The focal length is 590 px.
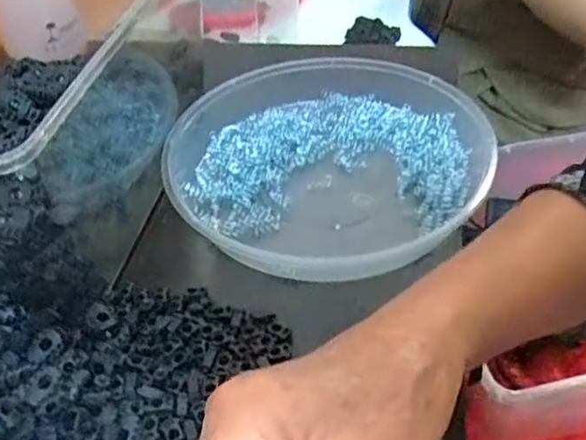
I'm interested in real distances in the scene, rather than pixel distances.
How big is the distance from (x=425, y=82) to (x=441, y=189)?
0.373ft

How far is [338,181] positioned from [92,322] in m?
0.20

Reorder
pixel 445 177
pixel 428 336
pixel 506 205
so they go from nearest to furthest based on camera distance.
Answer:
pixel 428 336
pixel 445 177
pixel 506 205

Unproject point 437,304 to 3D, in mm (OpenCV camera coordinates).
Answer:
(52, 30, 214)

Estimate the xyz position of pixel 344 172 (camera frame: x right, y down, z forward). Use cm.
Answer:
(4.0, -3.7, 46.0)

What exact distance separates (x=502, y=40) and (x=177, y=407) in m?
0.70

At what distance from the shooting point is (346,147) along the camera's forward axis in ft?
1.56

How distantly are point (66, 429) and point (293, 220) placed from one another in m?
0.20

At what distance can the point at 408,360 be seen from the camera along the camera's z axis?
190 mm

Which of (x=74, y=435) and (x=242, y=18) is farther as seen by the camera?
(x=242, y=18)

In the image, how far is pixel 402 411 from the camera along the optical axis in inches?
7.06

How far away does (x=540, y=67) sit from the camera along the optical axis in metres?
0.81

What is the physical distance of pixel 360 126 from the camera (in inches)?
19.17

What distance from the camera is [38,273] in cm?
33.7

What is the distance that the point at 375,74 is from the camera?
1.676ft

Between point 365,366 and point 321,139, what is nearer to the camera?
point 365,366

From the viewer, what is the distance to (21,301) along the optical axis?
35.1 centimetres

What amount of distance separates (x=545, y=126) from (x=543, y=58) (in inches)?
4.33

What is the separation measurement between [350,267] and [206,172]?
15.4cm

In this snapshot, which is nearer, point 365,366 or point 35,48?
point 365,366

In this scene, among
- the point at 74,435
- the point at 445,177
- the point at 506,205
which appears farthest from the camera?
the point at 506,205

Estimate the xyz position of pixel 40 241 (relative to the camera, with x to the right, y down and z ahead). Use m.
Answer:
(-0.139, 0.012, 0.329)

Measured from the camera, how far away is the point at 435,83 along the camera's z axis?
481 millimetres
